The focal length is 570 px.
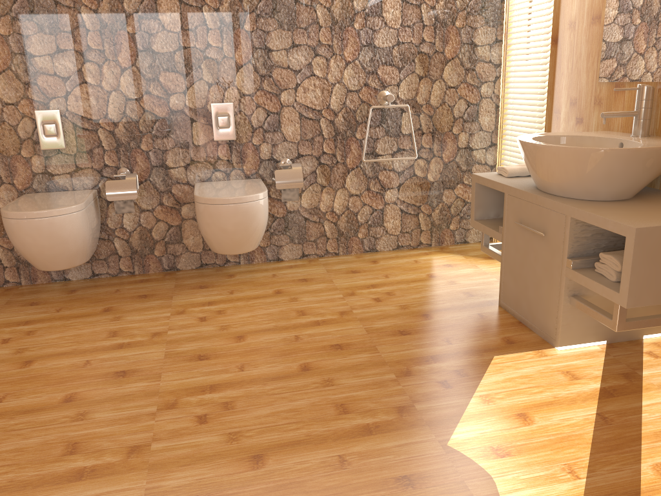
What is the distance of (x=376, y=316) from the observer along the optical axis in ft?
8.50

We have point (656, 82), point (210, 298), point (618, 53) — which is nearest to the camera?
point (656, 82)

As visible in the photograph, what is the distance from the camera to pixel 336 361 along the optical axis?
219cm

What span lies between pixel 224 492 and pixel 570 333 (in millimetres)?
1427

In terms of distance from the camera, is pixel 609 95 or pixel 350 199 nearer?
pixel 609 95

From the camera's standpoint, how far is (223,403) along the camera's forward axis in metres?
1.93

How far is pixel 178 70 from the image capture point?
3.01m

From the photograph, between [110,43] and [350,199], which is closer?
[110,43]

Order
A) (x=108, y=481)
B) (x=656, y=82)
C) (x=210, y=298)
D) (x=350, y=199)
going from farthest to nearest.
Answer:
(x=350, y=199) > (x=210, y=298) > (x=656, y=82) > (x=108, y=481)

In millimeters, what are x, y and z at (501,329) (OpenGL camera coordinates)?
(726, -343, -2424)

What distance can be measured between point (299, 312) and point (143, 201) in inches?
45.3

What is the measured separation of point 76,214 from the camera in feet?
8.80

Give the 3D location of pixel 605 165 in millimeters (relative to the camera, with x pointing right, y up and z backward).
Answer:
(970, 292, -2016)

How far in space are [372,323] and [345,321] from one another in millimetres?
124

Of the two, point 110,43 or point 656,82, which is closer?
point 656,82

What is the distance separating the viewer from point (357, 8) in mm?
3110

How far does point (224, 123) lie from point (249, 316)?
1118mm

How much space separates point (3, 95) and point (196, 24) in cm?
103

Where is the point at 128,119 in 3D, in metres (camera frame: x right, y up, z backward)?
(-1.06, 0.68, -3.02)

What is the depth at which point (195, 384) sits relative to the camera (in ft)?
6.76

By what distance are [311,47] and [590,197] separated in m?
1.71

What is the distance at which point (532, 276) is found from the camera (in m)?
2.36

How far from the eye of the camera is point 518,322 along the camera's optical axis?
2481 millimetres
